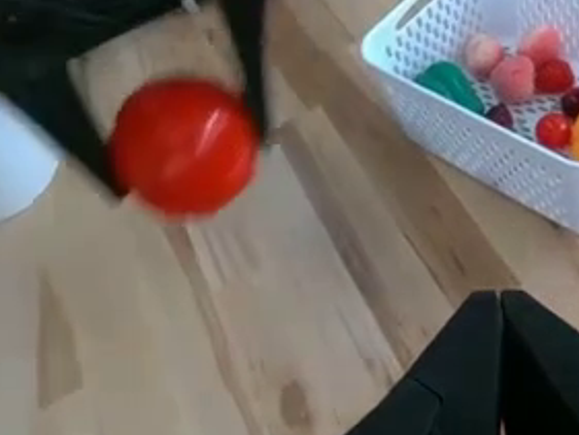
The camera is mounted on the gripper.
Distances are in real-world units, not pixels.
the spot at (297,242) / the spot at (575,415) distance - 414 mm
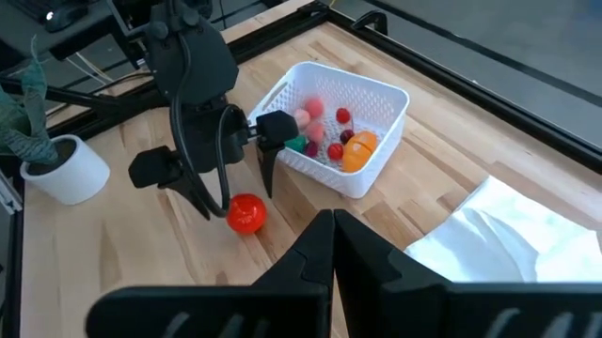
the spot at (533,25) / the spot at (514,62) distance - 470 mm
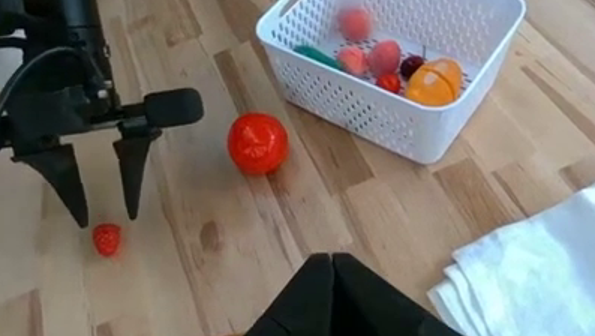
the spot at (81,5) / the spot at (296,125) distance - 223 mm
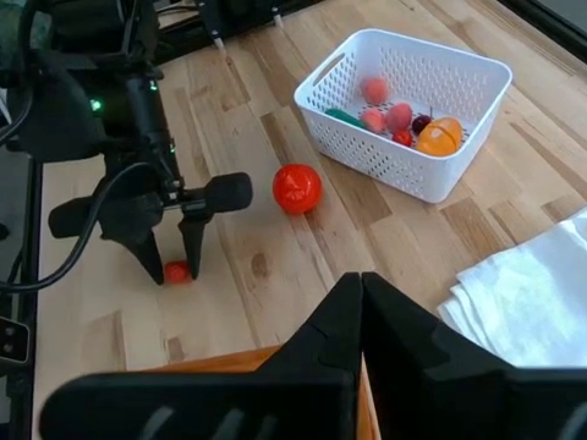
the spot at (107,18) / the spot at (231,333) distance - 284 mm
